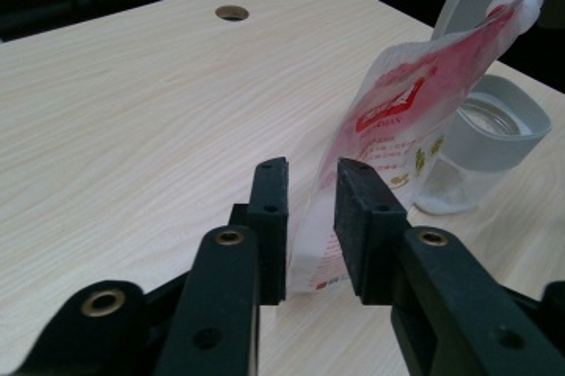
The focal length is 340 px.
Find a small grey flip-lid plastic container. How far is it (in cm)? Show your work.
Position in the image: (498, 113)
Edges: (429, 211), (524, 93)
Apparent size = √((524 − 429)² + (211 − 93)²) = 151 px
Actual size ≈ 12.3 cm
Distance from the camera = focal length × actual size / apparent size = 340 × 12.3 / 151 = 27.7 cm
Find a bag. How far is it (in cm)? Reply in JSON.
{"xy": [424, 74], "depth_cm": 13.3}
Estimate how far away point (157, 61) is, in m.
0.405
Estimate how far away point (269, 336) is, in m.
0.234
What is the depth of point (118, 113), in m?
0.345
